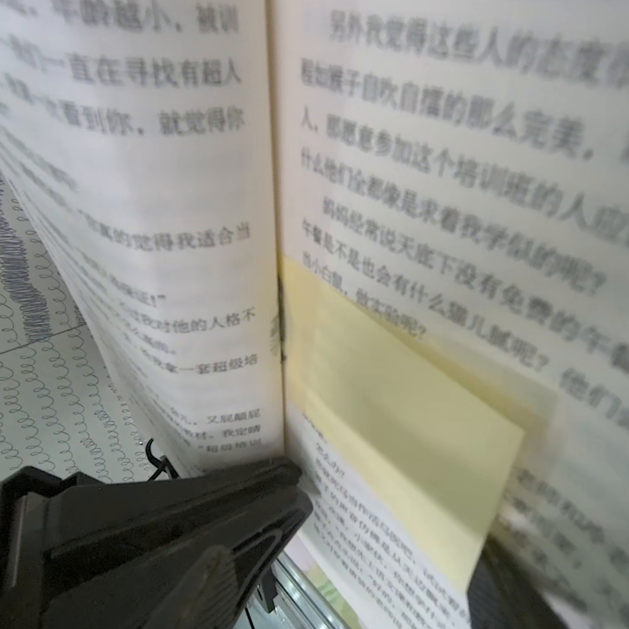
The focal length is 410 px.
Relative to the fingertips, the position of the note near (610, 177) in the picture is higher.
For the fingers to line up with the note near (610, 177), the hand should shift 3 cm right.
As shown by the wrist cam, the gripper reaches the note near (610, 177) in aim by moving up.
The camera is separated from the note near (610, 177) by 5 cm.
